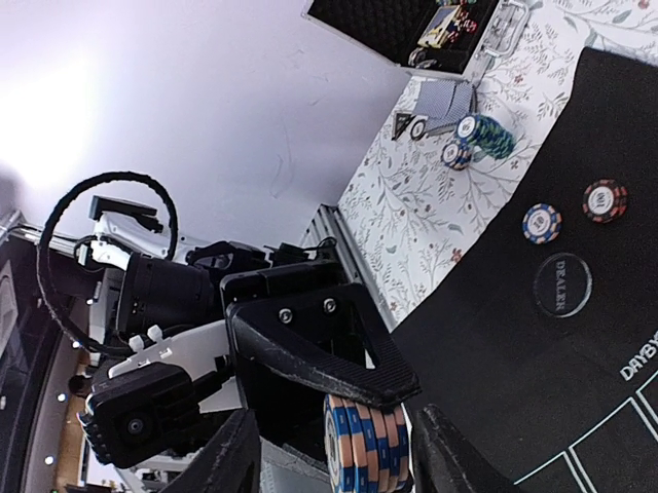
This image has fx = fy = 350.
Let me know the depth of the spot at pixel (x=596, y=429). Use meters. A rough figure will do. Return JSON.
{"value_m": 0.20}
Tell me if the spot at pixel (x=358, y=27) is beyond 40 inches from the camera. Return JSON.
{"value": false}
